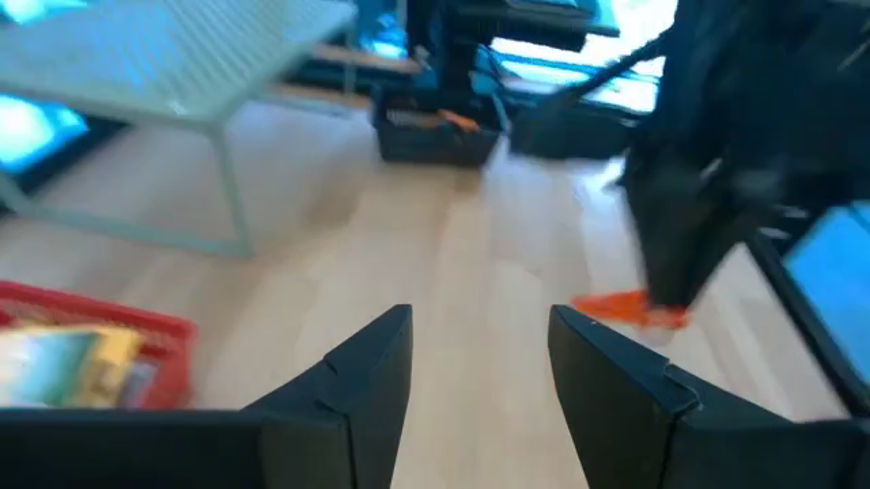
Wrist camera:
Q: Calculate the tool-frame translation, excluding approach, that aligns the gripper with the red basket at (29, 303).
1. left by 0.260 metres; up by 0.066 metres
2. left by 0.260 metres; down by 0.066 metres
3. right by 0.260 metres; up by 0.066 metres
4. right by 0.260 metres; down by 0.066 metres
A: 2.
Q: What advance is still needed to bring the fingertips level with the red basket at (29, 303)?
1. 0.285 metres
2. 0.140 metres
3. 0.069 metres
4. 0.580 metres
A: 2.
